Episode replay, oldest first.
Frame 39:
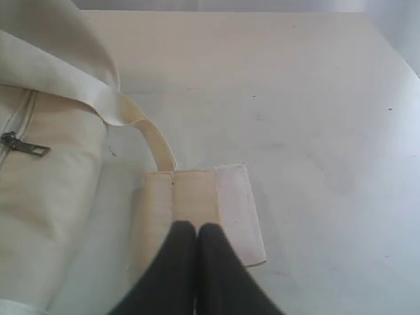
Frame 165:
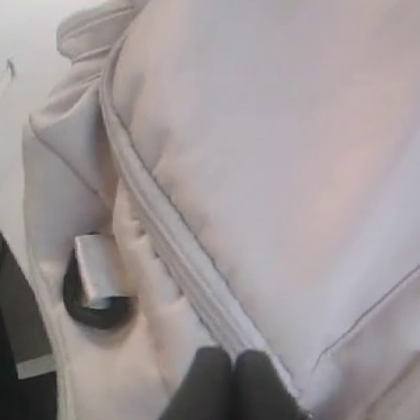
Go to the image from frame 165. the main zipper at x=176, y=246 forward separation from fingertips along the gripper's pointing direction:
13.7 cm
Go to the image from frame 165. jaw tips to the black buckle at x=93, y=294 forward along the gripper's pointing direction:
14.9 cm
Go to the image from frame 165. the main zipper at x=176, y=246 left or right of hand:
Left
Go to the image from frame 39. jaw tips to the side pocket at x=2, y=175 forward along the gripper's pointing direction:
16.2 cm
